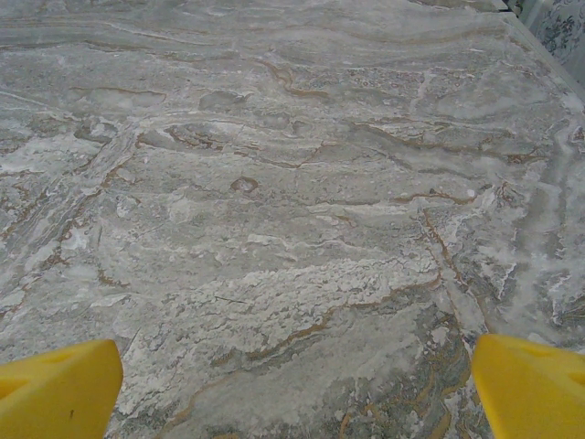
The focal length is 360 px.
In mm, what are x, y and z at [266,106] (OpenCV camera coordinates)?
(-18, -75, 237)

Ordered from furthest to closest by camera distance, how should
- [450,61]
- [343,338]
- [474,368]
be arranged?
[450,61]
[343,338]
[474,368]

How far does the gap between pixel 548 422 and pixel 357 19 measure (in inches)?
12.71

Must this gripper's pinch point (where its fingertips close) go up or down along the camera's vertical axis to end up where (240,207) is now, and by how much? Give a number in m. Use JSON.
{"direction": "up", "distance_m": 0.042}

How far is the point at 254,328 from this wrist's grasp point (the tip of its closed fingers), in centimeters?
6.0

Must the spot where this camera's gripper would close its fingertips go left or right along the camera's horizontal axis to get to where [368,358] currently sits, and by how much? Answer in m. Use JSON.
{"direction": "right", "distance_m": 0.029}

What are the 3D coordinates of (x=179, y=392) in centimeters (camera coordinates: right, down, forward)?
(-4.3, 6.6, 13.5)

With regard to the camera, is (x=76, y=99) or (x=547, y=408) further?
(x=76, y=99)

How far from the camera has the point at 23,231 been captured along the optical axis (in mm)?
176

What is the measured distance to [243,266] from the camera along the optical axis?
16.7 centimetres

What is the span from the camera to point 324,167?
0.674ft

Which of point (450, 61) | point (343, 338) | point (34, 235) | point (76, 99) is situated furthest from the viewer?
point (450, 61)

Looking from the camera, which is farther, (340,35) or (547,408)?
(340,35)

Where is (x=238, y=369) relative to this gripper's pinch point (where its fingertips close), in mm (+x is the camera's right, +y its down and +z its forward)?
(-23, 24, 47)

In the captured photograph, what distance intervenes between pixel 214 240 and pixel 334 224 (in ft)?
0.20

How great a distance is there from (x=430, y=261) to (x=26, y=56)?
31.8 centimetres

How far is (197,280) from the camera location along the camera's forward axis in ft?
0.53

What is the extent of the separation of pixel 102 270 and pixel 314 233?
0.10 metres

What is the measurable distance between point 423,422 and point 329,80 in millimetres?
216

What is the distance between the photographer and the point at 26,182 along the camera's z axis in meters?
0.20

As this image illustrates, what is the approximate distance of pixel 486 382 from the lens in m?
0.09

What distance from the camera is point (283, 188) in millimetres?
196

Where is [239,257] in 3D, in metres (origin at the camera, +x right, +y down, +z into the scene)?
(-0.026, 0.018, 0.170)

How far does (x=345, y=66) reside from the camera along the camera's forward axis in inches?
10.49

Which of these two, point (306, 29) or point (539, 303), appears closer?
point (539, 303)

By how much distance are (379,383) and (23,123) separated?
0.25 meters

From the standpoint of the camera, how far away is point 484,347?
9.0cm
